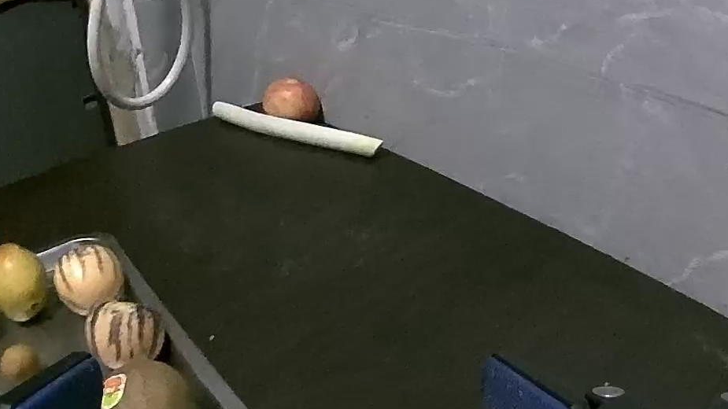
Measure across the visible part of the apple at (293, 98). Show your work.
Actual span ≈ 7.2 cm
Edge pixels: (263, 92), (322, 105)
Apparent span = √((322 - 263)² + (105 - 92)²) = 60 px
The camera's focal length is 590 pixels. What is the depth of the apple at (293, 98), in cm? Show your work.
Depth = focal length × actual span / apparent span = 590 × 7.2 / 60 = 70.8 cm
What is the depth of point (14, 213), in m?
0.582
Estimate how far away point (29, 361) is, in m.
0.360
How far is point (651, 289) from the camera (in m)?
0.389
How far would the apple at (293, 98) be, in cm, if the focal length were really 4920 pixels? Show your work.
Depth = focal length × actual span / apparent span = 4920 × 7.2 / 60 = 590.4 cm
